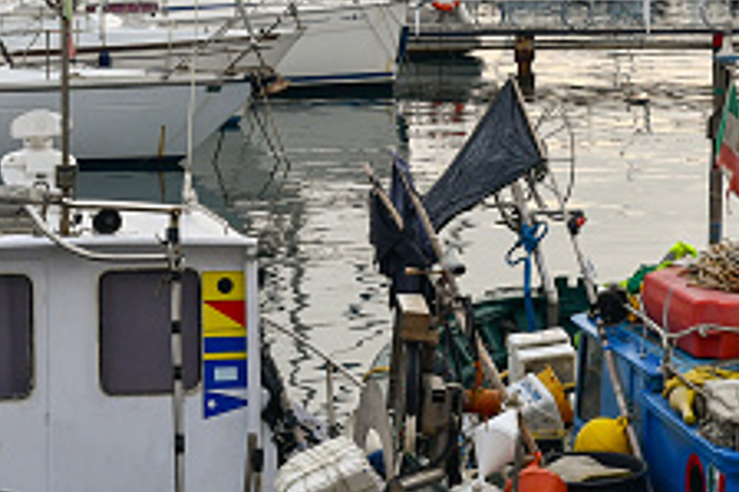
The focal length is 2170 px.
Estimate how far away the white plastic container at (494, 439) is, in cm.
1160.9
